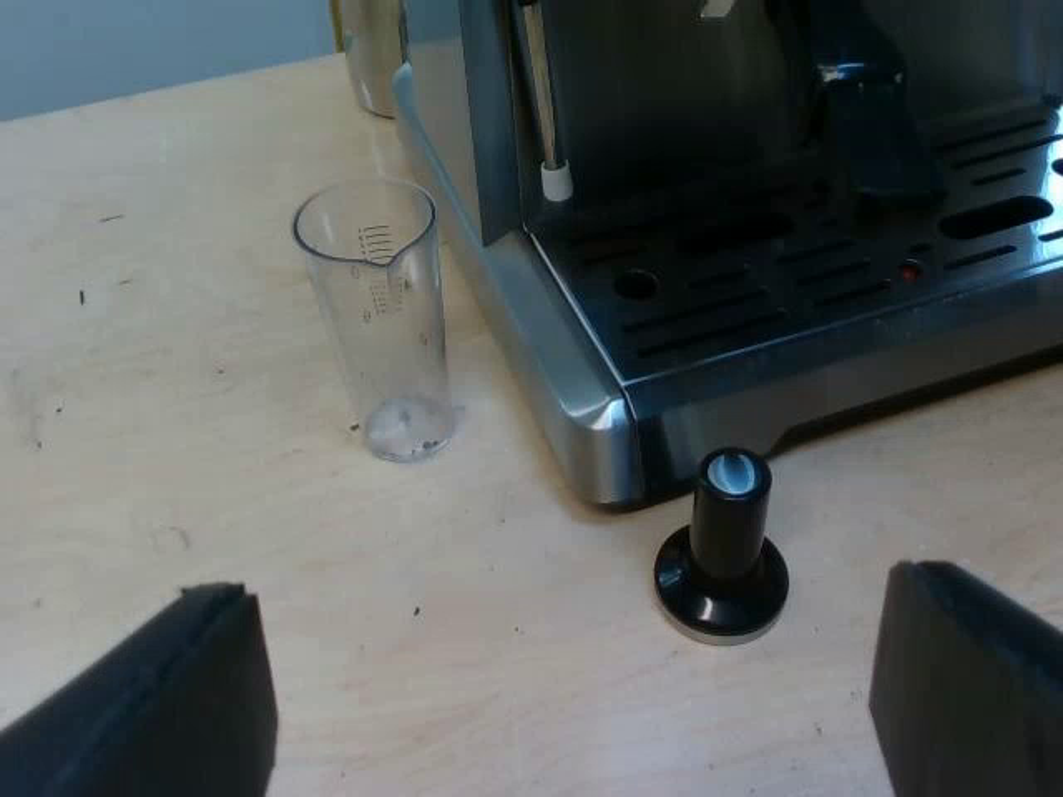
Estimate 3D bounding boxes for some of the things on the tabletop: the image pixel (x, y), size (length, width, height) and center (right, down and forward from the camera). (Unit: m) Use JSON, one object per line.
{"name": "black coffee tamper", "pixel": [720, 580], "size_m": [0.047, 0.035, 0.069], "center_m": [0.069, 0.055, 0.352]}

